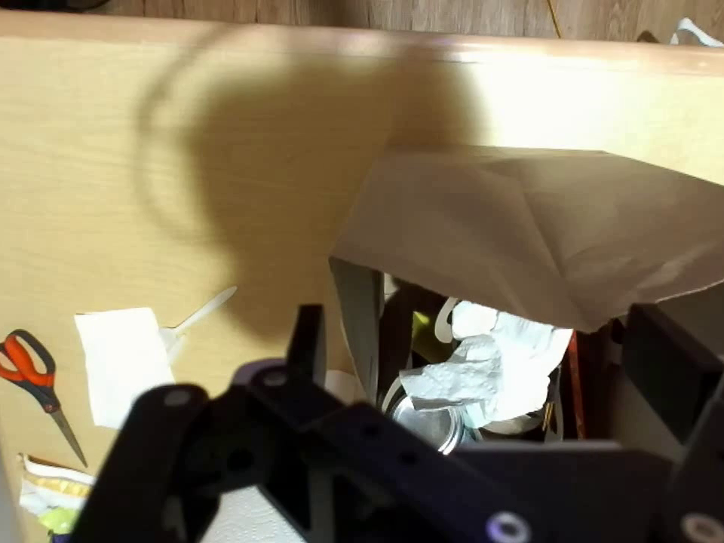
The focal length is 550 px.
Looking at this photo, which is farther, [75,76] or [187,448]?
[75,76]

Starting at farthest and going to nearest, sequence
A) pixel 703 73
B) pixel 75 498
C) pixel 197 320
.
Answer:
pixel 75 498, pixel 197 320, pixel 703 73

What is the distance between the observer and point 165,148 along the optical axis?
0.596 meters

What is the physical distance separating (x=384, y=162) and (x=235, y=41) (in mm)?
235

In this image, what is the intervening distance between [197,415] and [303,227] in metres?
0.517

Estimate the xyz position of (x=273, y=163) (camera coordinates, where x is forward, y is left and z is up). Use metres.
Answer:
(0.591, 0.094, 0.115)

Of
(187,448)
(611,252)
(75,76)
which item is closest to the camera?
(187,448)

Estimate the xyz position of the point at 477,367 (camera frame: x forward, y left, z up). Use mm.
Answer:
(364, -76, -64)

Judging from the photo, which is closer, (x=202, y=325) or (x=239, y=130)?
(x=239, y=130)

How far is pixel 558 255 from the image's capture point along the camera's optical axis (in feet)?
0.930

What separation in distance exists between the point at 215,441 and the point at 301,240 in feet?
1.694

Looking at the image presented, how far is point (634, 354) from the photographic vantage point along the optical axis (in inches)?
6.06

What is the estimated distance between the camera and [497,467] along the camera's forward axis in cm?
9.3

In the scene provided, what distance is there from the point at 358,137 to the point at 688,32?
78.9cm

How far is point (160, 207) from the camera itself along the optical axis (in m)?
0.622

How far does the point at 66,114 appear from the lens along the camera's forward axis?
1.949ft

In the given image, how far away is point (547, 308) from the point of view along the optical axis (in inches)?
8.91

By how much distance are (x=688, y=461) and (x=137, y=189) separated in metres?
0.623

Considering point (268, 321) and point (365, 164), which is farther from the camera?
point (268, 321)

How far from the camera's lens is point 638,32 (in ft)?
3.961

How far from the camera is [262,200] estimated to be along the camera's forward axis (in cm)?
60.8

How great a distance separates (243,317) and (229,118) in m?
0.232

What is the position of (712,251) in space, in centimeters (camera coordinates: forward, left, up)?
(23.0, -14.8, 0.8)
